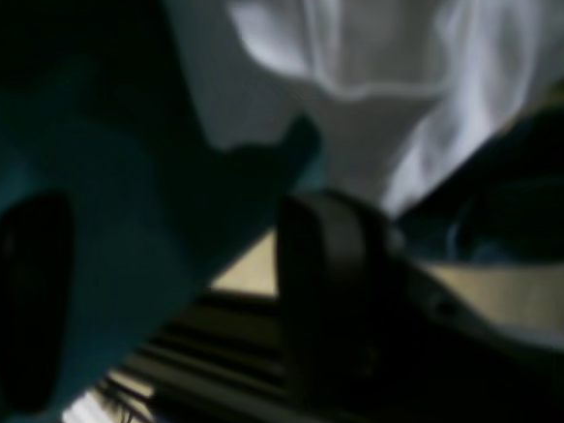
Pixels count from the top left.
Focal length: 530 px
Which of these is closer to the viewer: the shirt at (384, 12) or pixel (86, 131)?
Pixel (86, 131)
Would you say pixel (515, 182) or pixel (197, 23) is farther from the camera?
Pixel (515, 182)
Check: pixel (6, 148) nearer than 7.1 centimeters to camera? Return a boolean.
False
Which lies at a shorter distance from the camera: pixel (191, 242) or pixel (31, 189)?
Pixel (31, 189)
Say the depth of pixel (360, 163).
Around 15.6 centimeters
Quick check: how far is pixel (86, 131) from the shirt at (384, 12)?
Around 8.6 centimeters
